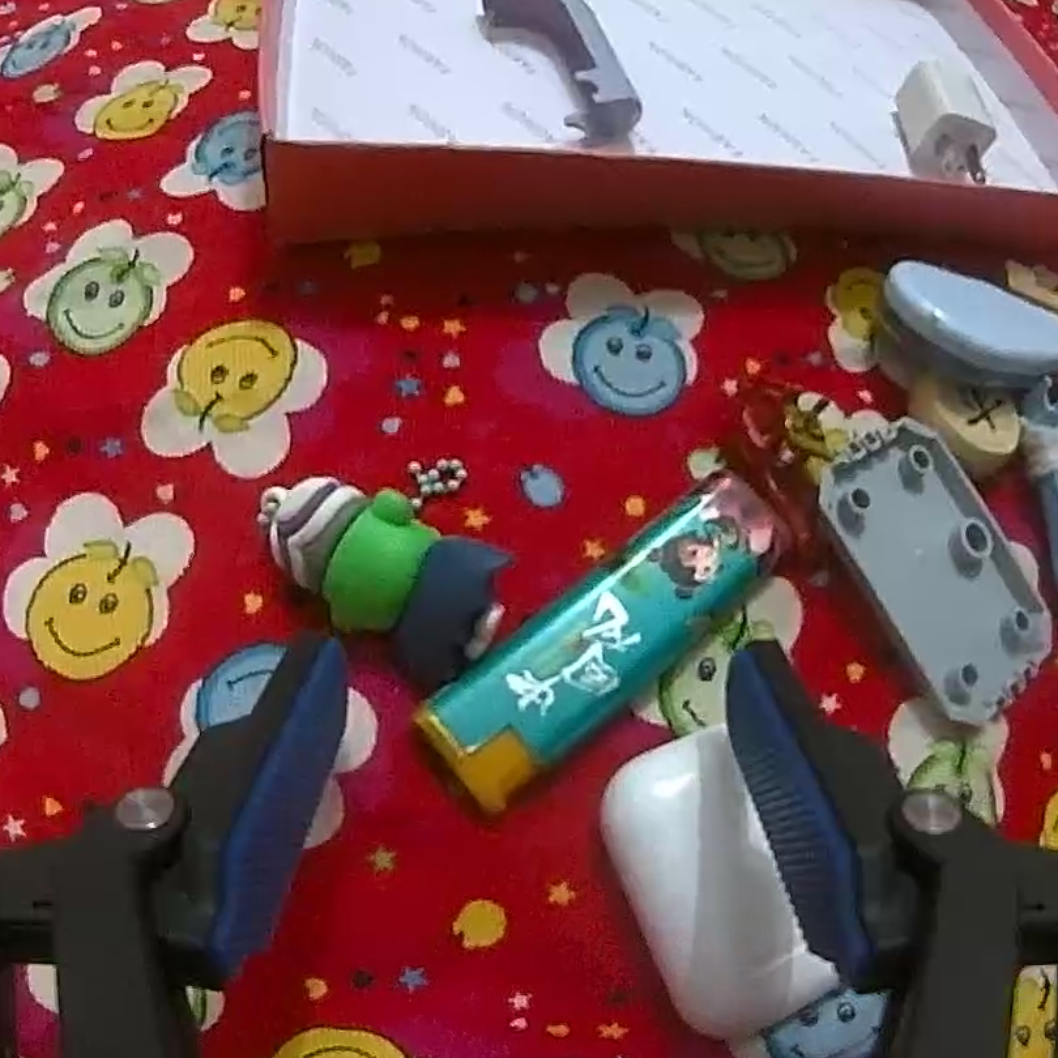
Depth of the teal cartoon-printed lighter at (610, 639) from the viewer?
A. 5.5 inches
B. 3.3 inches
A
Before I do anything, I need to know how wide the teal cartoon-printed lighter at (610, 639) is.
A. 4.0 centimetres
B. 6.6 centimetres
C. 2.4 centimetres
C
